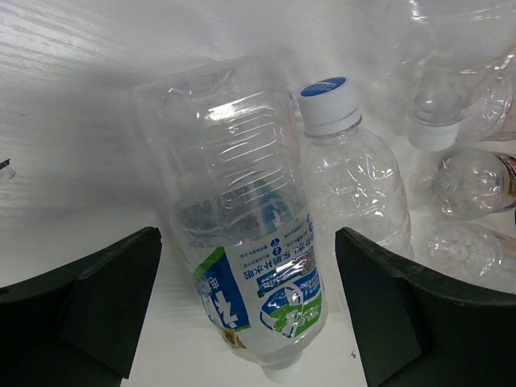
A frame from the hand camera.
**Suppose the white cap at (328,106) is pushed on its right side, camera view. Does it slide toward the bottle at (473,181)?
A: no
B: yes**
A

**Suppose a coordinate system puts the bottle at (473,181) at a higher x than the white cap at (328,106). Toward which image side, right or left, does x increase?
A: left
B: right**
B

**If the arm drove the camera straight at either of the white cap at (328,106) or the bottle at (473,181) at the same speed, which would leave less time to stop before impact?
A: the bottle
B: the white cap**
B

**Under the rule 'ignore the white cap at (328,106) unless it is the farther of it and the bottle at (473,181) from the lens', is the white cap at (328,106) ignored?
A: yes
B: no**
A

